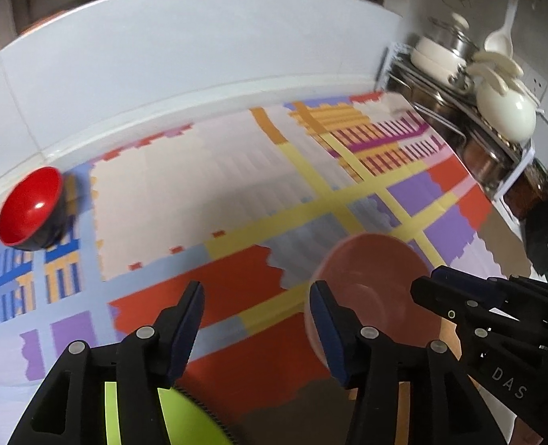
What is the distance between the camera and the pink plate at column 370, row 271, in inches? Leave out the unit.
8.1
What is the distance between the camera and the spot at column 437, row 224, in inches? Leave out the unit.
12.1
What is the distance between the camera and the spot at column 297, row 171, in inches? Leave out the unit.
12.9
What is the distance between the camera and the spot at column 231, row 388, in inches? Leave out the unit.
6.8
